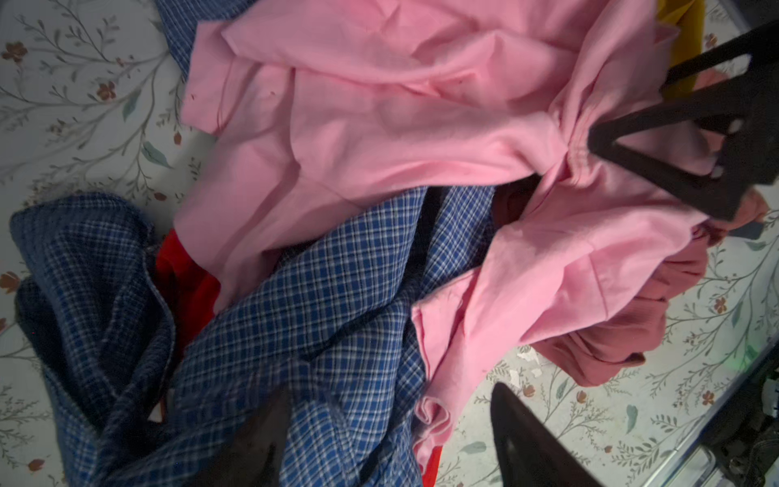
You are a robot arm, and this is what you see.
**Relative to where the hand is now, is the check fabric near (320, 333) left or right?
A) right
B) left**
B

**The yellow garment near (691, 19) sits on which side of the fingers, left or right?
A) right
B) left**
A

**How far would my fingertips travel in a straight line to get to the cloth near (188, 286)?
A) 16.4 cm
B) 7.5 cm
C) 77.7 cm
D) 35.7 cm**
A

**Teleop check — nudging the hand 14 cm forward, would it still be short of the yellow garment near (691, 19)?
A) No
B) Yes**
B

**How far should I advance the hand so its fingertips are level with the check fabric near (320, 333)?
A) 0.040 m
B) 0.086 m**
A

